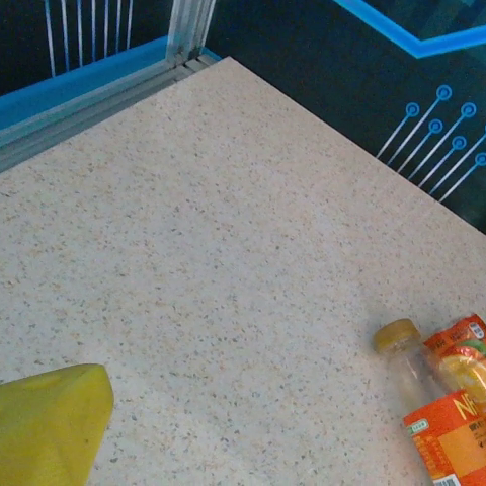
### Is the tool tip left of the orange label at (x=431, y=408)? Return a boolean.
true

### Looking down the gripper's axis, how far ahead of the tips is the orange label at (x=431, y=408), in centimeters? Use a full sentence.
Looking down the gripper's axis, the fingertips are behind the orange label at (x=431, y=408) by 14.7 centimeters.

